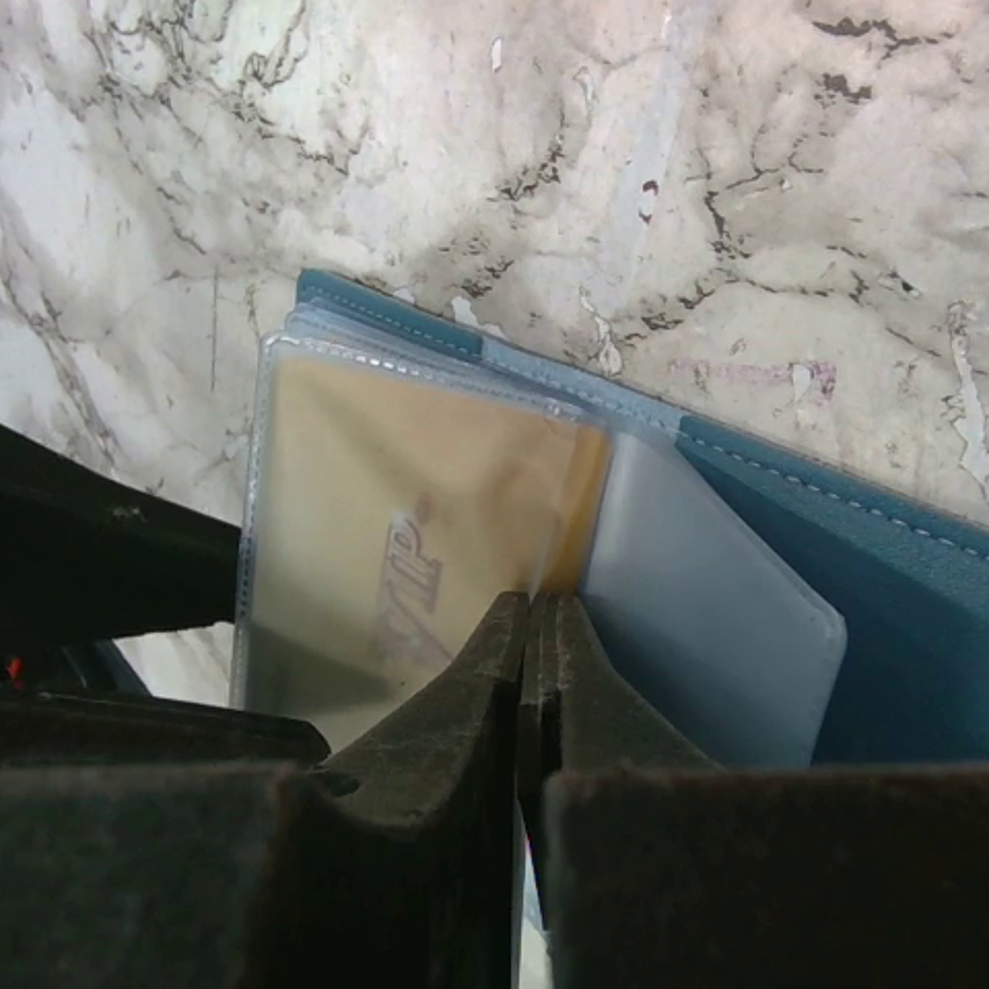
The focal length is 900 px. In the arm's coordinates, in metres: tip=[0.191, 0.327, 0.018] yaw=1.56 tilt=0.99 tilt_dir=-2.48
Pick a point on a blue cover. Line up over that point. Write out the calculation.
Blue cover: at (969, 608)
Where the gripper would land: (569, 601)
Offset right in the picture: about 0.067 m
Offset up in the picture: about 0.012 m
Picture right, in the arm's axes = (cos(yaw), sin(yaw)) = (cos(1.56), sin(1.56)) = (0.011, 1.000)
Picture up, in the arm's axes = (-sin(yaw), cos(yaw)) = (-1.000, 0.011)
Move = offset right * picture right + offset up * picture up = 0.067 * (0.011, 1.000) + 0.012 * (-1.000, 0.011) = (-0.011, 0.067) m
Target = tip + move = (0.191, 0.327) + (-0.011, 0.067) = (0.180, 0.394) m
Distance to move = sqrt((-0.011)^2 + 0.067^2) = 0.068 m
Lined up to begin with (within 0.02 m)? 0.068 >= 0.02, so no
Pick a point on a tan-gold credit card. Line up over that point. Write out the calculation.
Tan-gold credit card: at (429, 485)
Where the gripper would land: (569, 601)
Offset right in the picture: about -0.013 m
Offset up in the picture: about 0.021 m
Picture right, in the arm's axes = (cos(yaw), sin(yaw)) = (cos(1.56), sin(1.56)) = (0.011, 1.000)
Picture up, in the arm's axes = (-sin(yaw), cos(yaw)) = (-1.000, 0.011)
Move = offset right * picture right + offset up * picture up = -0.013 * (0.011, 1.000) + 0.021 * (-1.000, 0.011) = (-0.021, -0.013) m
Target = tip + move = (0.191, 0.327) + (-0.021, -0.013) = (0.170, 0.314) m
Distance to move = sqrt((-0.021)^2 + (-0.013)^2) = 0.025 m
Lined up to begin with (within 0.02 m)? 0.025 >= 0.02, so no
